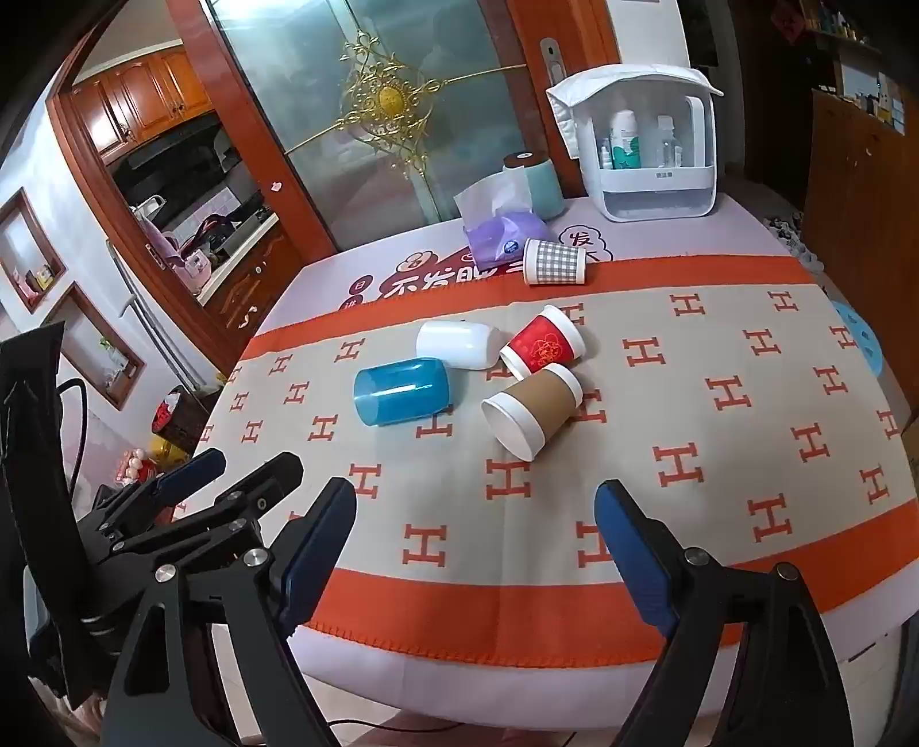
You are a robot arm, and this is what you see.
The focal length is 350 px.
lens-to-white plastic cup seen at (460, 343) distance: 16.7 in.
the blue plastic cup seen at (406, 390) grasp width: 2.8 in.
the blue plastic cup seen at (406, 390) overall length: 4.6 in.
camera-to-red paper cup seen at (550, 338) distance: 15.0 in.
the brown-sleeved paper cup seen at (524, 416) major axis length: 4.2 in.
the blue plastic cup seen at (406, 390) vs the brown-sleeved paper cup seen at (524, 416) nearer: The brown-sleeved paper cup.
